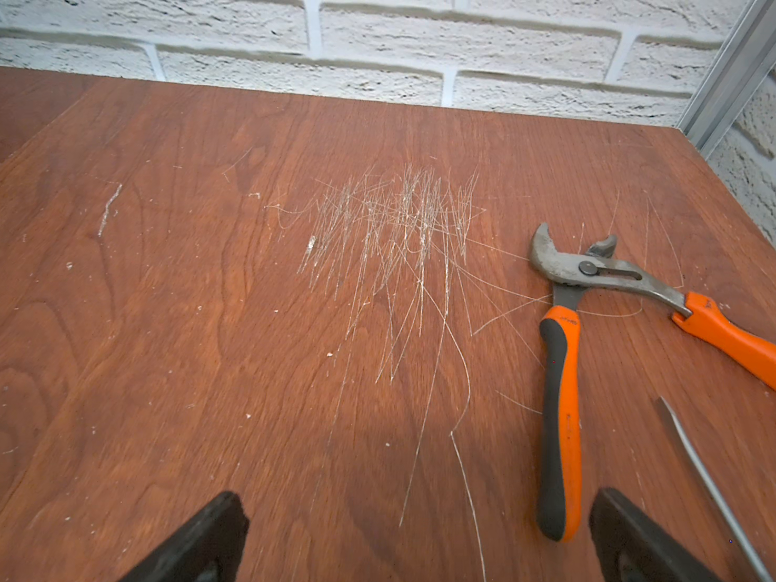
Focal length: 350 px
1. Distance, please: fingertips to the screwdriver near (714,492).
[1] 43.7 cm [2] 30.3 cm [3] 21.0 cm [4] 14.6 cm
[4]
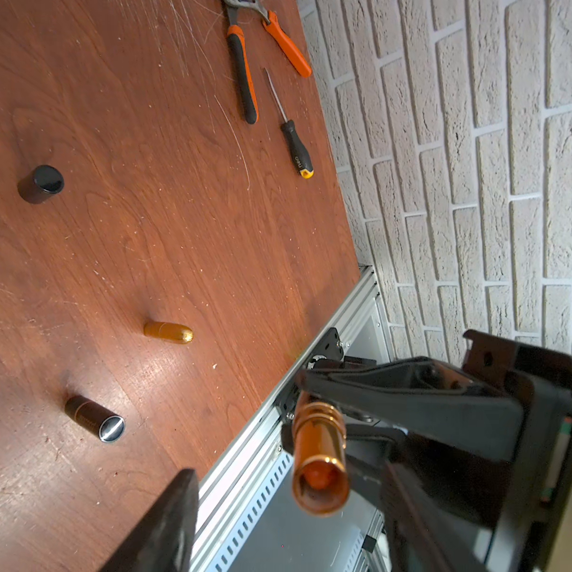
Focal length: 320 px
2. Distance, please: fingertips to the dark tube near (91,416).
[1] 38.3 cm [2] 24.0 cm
[2]
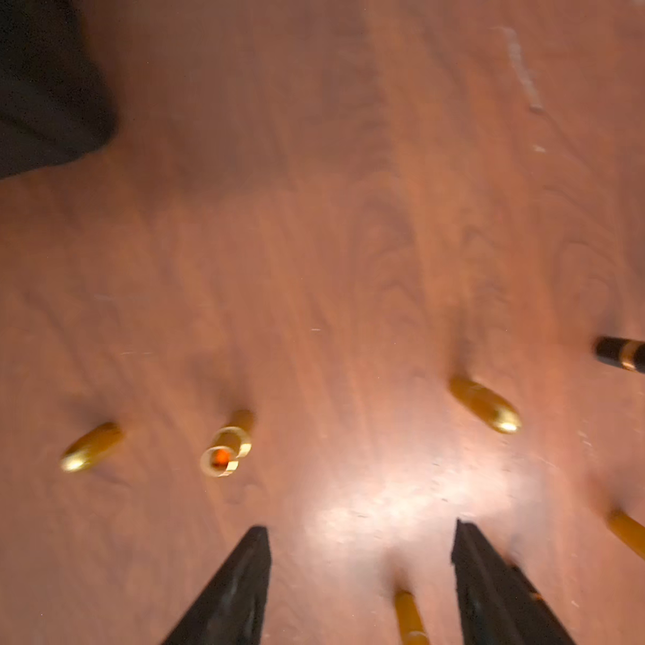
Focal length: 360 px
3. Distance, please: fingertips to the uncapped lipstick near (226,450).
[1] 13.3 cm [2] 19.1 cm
[1]
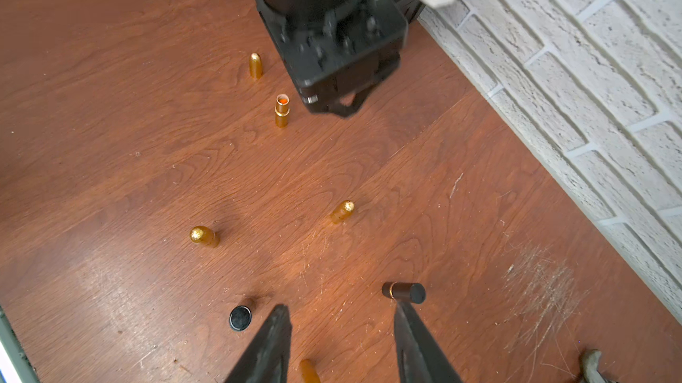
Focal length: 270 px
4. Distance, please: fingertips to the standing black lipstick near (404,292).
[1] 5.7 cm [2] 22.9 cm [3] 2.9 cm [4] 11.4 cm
[2]
